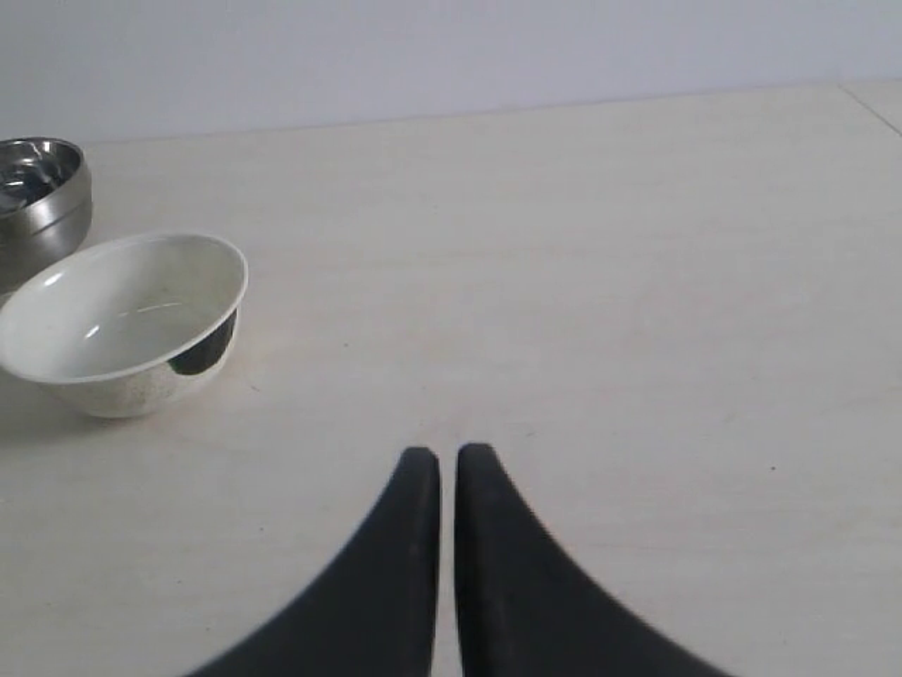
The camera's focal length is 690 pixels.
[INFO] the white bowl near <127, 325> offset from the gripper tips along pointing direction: 28.4 cm
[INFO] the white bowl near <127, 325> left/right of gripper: left
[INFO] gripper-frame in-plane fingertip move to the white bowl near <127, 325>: left 18.6 cm and down 8.0 cm
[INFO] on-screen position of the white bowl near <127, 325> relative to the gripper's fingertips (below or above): above
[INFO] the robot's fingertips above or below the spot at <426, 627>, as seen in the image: above
